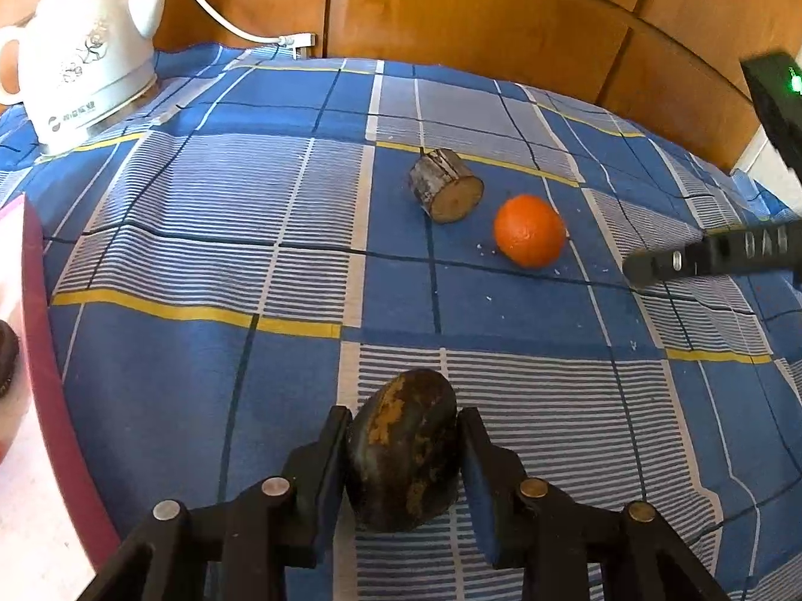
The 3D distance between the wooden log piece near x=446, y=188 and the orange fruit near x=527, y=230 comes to 0.046m.
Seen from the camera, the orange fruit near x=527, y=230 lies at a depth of 0.170m.
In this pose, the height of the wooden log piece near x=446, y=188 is 0.031m.
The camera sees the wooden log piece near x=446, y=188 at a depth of 0.179m.
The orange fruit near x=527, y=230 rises 0.032m from the tabletop.
